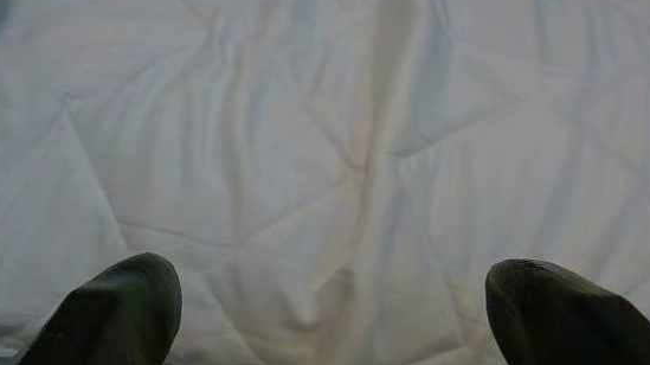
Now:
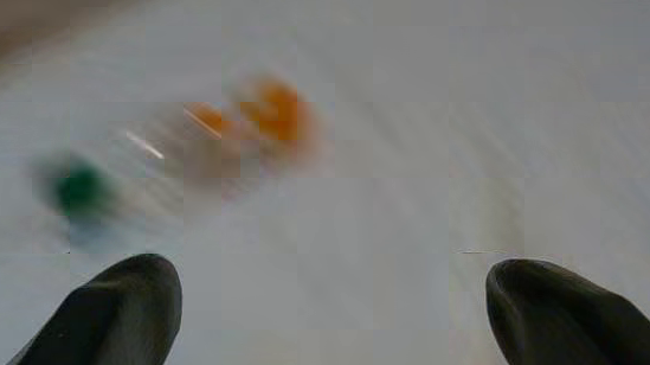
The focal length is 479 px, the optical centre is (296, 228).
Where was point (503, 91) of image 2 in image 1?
out of view
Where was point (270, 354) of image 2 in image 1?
[181, 82]
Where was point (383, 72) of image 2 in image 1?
out of view
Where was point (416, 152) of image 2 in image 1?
out of view
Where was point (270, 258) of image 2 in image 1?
[176, 7]
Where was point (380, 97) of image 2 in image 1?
out of view
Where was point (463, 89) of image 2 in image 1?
out of view
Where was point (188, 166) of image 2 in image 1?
out of view
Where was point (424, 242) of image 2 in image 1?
out of view
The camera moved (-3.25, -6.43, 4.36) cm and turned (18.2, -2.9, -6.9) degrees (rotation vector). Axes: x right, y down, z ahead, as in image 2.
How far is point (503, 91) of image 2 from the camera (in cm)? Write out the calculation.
Match in image 1: out of view, so can't triangulate
Estimated depth ≈ 49.3 cm
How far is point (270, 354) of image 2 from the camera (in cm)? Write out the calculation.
Match in image 1: (181, 82)
Lens distortion: small
Corrected for the turn = (181, 82) rotated by (-18.2, 2.9, 6.9) degrees = (220, 228)
Shift in y = 228 - 354 = -126 px
Pixels from centre = 228 - 228 = 0 px
Depth = (focal length · move down - pixels from centre · move ahead) / shift = (479 · (-6.43) - 0 · 4.36) / (-126) = (-3079.97 - 0) / (-126) = -3079.97 / (-126) = 24.4 cm
